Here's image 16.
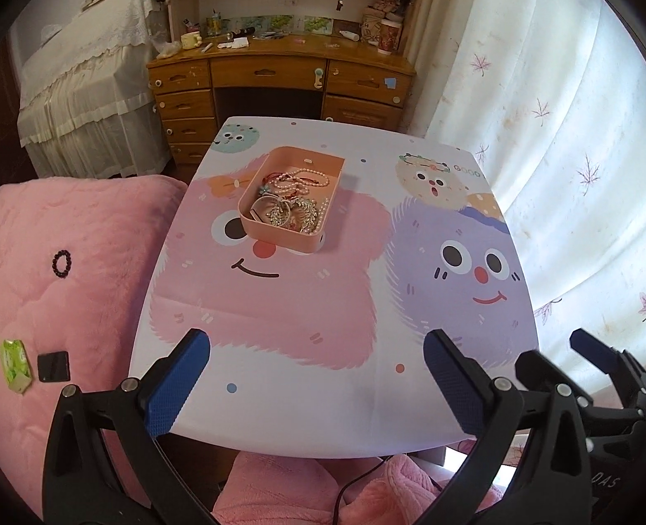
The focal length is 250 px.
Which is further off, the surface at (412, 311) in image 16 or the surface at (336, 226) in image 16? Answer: the surface at (336, 226) in image 16
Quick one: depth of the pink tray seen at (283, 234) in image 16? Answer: around 13.7 inches
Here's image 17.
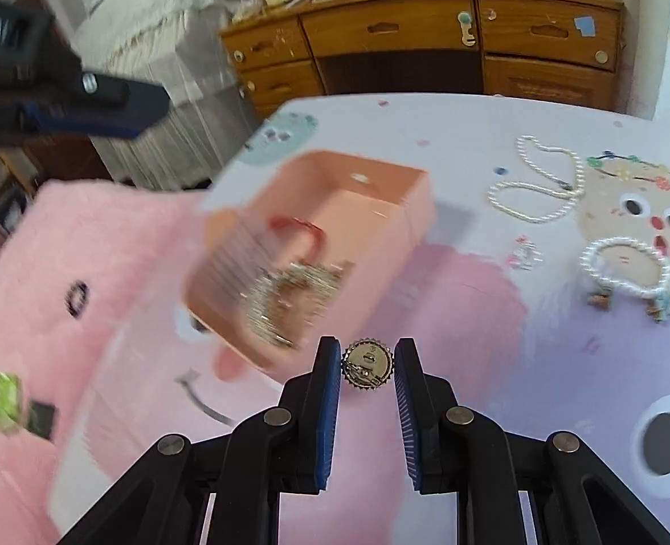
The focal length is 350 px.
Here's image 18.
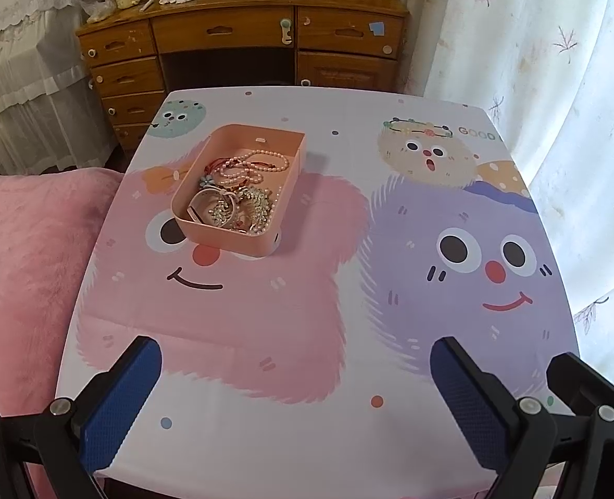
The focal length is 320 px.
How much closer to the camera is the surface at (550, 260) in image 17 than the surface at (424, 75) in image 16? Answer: 18.8 inches
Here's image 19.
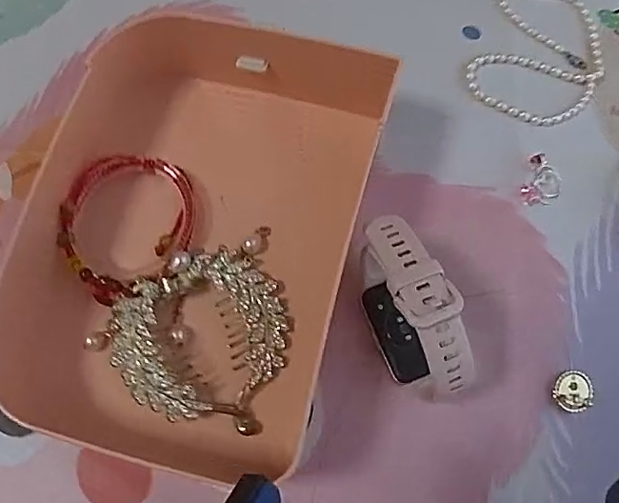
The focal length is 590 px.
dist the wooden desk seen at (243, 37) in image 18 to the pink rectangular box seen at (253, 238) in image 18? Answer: around 34.1 inches
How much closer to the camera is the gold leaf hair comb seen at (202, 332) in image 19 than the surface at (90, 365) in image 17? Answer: 11.1 inches
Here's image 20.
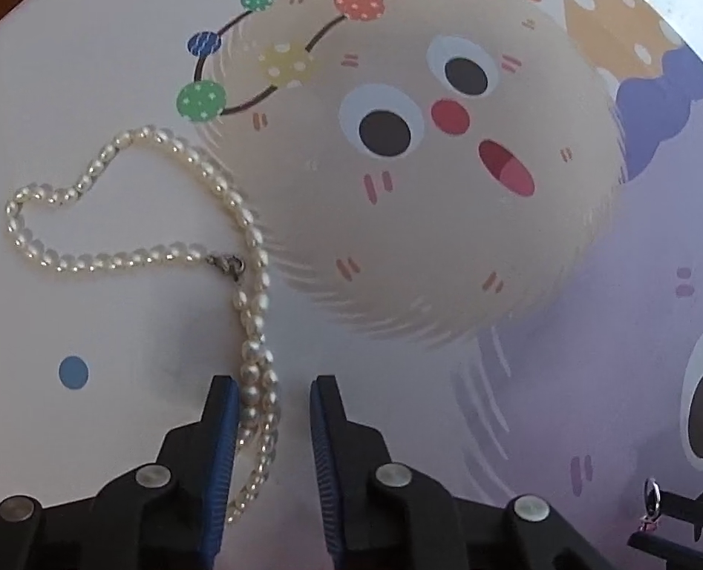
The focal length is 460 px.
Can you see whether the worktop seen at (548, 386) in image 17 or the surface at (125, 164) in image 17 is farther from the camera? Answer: the surface at (125, 164) in image 17
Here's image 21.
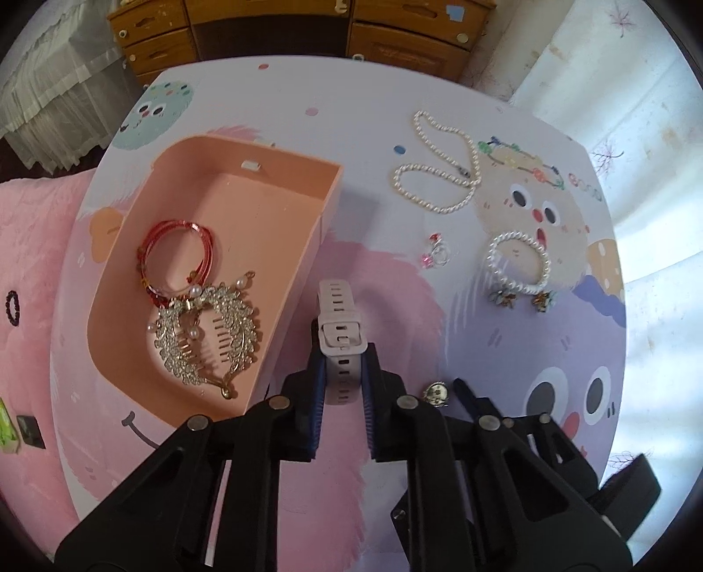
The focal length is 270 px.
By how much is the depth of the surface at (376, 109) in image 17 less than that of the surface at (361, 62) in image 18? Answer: 20.1 inches
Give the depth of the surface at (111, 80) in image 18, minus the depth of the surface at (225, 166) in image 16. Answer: 20.6 inches
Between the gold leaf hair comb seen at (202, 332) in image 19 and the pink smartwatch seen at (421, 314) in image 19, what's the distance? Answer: around 3.8 inches
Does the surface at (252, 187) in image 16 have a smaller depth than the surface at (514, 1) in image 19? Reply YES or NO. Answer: NO
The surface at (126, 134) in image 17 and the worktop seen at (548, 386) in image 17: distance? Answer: around 10.0 inches
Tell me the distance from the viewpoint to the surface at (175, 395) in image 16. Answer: around 2.9 inches
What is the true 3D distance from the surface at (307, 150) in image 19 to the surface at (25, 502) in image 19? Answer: around 8.0 inches
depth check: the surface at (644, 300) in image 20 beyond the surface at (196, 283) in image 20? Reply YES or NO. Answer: YES
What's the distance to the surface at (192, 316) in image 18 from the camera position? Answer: around 13.1 inches
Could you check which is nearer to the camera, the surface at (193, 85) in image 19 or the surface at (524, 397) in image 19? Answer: the surface at (524, 397) in image 19
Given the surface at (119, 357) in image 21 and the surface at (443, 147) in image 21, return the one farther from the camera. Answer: the surface at (443, 147) in image 21
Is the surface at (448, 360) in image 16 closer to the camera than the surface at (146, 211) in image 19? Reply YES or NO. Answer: YES
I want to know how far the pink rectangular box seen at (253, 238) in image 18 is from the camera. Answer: around 13.5 inches
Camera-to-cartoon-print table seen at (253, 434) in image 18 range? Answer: around 10.7 inches
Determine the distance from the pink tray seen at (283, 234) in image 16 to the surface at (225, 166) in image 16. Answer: around 8.9 inches
